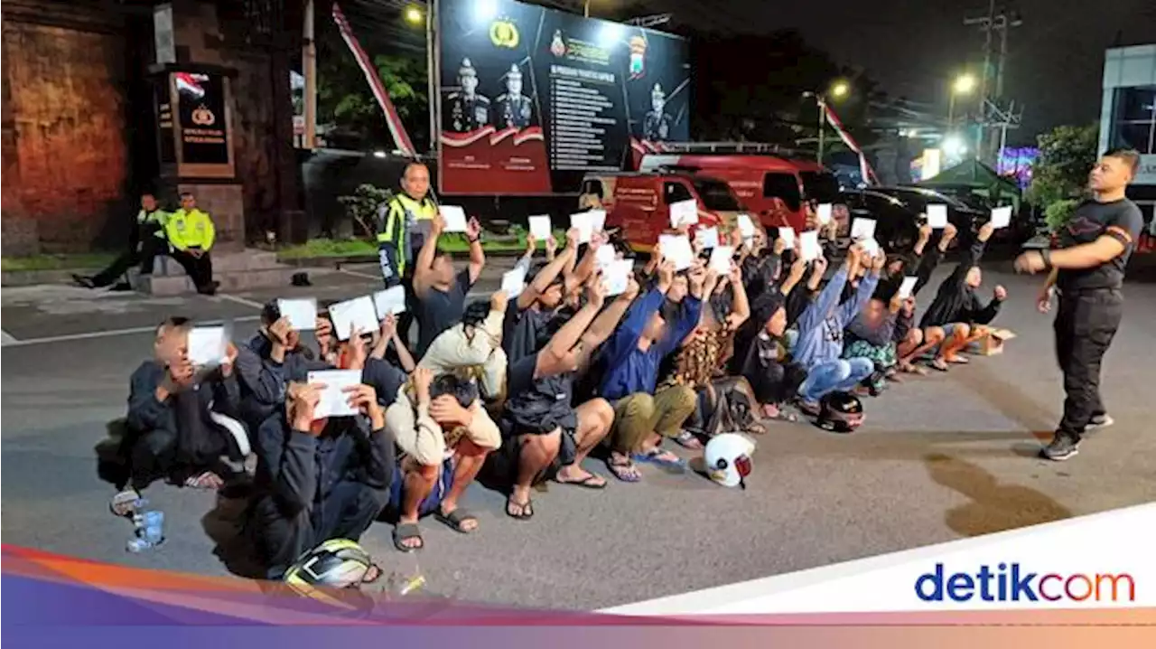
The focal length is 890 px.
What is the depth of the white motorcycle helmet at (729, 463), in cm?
474.2
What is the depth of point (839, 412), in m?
5.81
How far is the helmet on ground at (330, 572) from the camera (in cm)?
308.0
